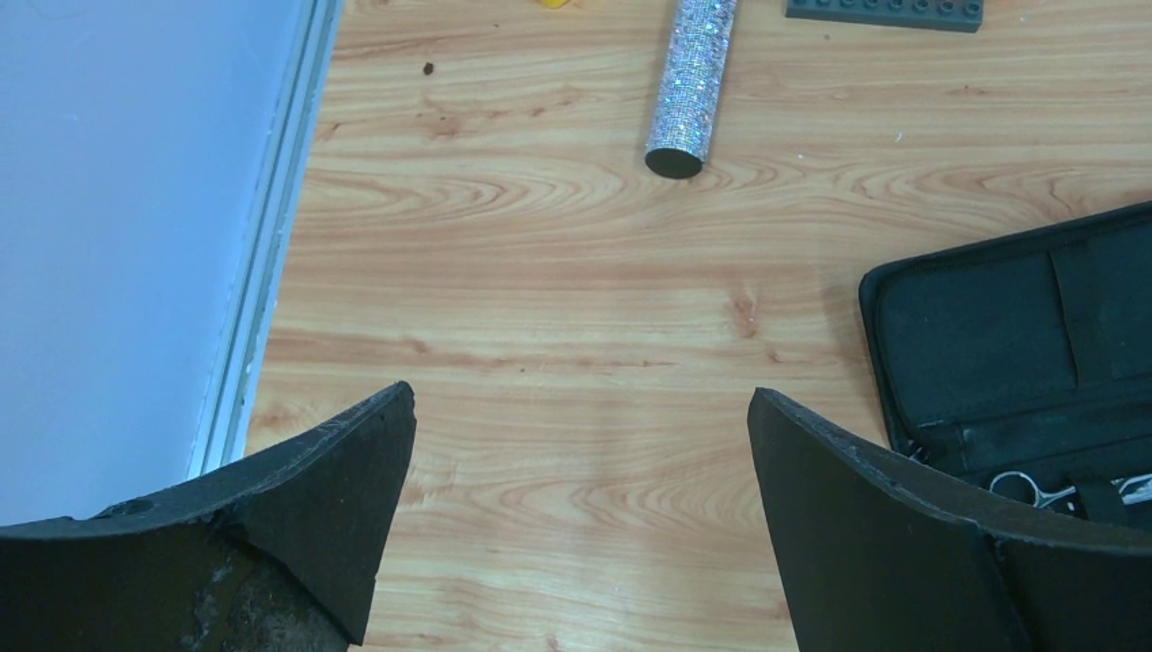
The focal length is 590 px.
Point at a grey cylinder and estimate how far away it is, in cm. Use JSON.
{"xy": [678, 136], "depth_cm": 36.6}
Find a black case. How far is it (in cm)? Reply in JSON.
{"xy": [1010, 318], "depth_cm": 31.4}
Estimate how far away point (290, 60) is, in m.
0.52
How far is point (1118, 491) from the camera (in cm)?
29.6
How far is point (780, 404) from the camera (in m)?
0.13
